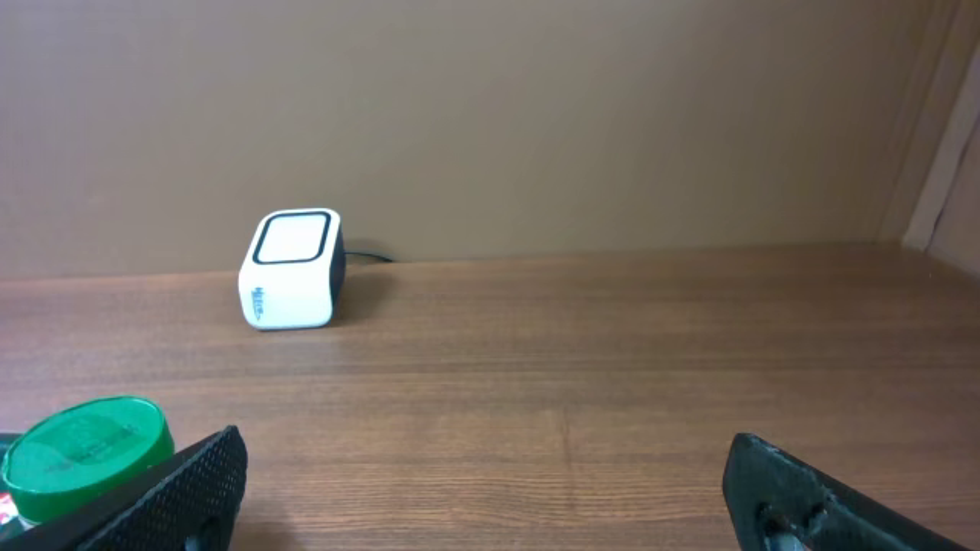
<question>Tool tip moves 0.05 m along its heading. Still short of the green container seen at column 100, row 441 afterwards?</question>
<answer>Yes</answer>
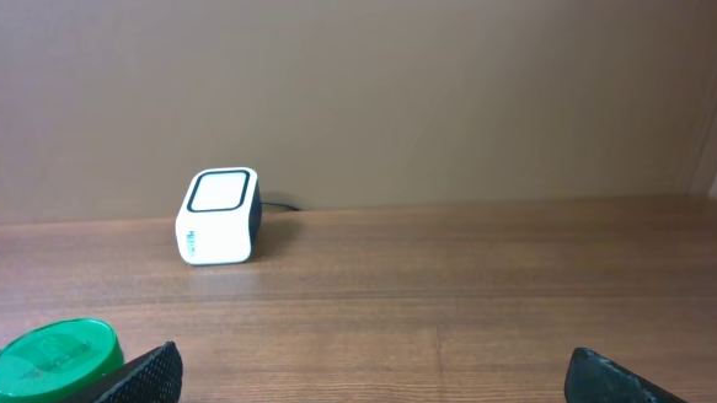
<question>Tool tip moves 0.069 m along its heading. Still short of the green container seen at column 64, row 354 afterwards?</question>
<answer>Yes</answer>
